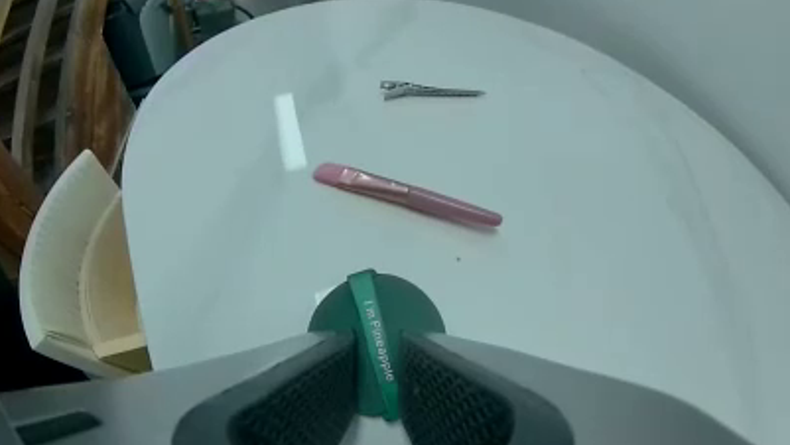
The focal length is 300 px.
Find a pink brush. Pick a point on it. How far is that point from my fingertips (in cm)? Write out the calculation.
Where the fingertips would meet: pixel (362, 330), depth ≈ 10.7 cm
Pink brush: pixel (408, 195), depth ≈ 16.4 cm
Ahead = object depth - fingertip depth = 16.4 - 10.7 = 5.7 cm
Right of the fingertips ≈ 2.2 cm
Down from the fingertips ≈ -5.0 cm
Total distance = √(ahead² + right² + down²) = √(5.7² + 2.2² + (-5.0)²) = 7.9 cm
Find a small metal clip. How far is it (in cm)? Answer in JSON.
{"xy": [430, 91], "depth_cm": 24.2}
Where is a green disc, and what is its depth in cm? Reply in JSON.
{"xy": [375, 317], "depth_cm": 11.6}
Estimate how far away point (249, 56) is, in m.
0.30
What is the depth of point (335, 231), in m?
0.15
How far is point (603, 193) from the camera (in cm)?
17.6
